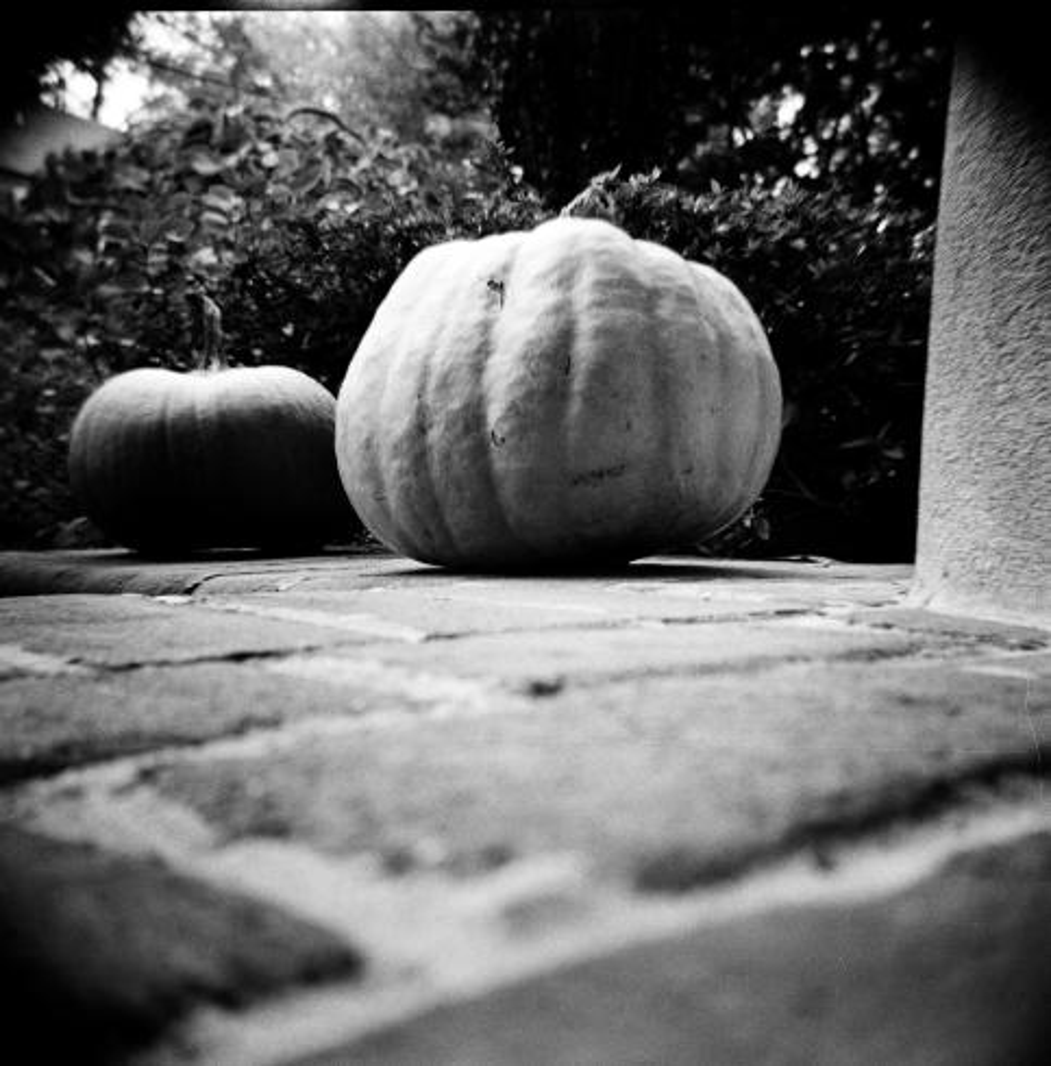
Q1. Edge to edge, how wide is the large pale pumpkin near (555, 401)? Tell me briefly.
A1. Looks like 0.300 metres.

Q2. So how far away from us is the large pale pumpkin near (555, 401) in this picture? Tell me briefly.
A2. I'd say 1.054 metres.

